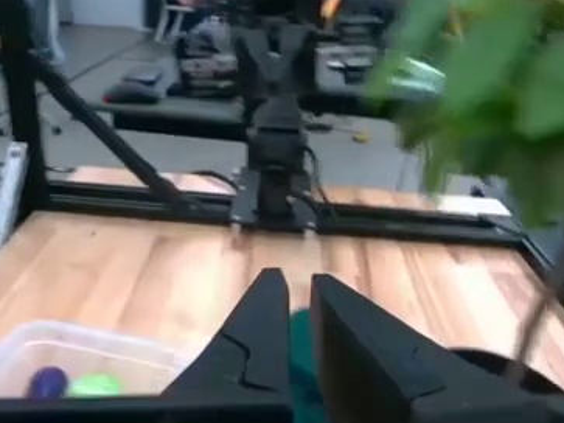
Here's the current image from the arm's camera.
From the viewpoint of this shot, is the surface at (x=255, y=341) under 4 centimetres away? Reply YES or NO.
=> NO
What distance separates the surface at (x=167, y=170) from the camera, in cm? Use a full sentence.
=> Relative to the camera, the surface at (x=167, y=170) sits at a depth of 102.6 centimetres.
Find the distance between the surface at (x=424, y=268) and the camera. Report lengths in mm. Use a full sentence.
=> The distance between the lens and the surface at (x=424, y=268) is 697 millimetres.
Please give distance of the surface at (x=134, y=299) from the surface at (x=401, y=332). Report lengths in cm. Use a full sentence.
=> In the real scene, the surface at (x=134, y=299) and the surface at (x=401, y=332) are separated by 53.6 centimetres, point to point.
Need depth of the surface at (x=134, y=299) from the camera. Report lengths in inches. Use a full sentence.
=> The surface at (x=134, y=299) is at a depth of 22.6 inches.
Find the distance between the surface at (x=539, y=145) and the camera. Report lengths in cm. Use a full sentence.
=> In this image, the depth of the surface at (x=539, y=145) is roughly 19.5 centimetres.
